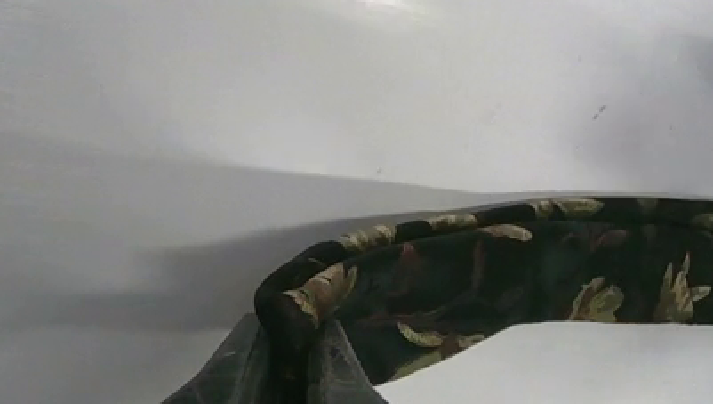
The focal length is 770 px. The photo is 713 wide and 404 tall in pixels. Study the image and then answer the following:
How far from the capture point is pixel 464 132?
0.200 metres

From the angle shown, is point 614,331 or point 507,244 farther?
point 614,331

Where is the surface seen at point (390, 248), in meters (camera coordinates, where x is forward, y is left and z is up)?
(0.170, -0.007, -0.010)

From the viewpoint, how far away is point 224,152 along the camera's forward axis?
162 mm

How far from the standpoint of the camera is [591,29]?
0.218 m

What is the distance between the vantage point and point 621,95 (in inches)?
9.15

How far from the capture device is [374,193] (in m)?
0.188

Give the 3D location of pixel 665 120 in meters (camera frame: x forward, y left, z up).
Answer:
(0.248, -0.097, 0.025)

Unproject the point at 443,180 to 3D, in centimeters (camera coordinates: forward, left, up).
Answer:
(20.0, -2.2, 0.5)

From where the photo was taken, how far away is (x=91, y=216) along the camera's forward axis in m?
0.149

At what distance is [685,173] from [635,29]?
0.059 meters

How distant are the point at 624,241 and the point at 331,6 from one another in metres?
0.117

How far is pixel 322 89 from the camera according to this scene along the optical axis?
172mm

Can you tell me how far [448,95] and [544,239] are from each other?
0.046 m

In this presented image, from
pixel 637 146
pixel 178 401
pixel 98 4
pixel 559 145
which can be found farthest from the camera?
pixel 637 146

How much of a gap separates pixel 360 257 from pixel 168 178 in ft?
0.140

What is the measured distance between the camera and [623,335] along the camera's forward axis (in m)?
0.265

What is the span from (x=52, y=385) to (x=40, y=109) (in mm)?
56

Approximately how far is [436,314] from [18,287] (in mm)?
93

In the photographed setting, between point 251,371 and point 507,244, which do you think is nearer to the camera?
point 251,371

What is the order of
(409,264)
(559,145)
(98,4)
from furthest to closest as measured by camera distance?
(559,145) > (409,264) > (98,4)

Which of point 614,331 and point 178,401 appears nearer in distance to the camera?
point 178,401

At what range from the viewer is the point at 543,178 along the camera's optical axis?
221 millimetres
